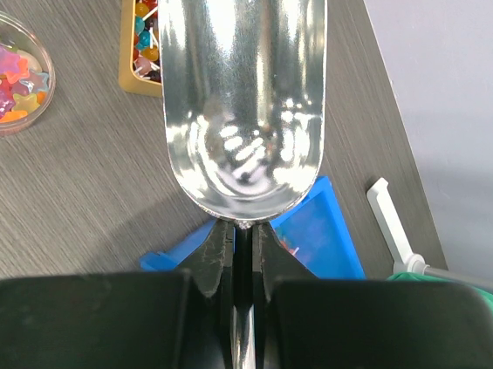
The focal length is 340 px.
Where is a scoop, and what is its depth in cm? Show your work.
Position in the image: (244, 44)
Edge pixels: (163, 101), (324, 101)
Size in the image = 324 - 163 = 161 px
Physical size ≈ 5.9 cm
Distance = focal length · physical size / size in the image = 340 · 5.9 / 161 = 12.5 cm
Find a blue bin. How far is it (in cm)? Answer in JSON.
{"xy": [312, 230], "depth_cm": 38.6}
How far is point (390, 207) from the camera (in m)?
0.544
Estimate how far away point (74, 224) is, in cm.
31.4
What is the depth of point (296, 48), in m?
0.122
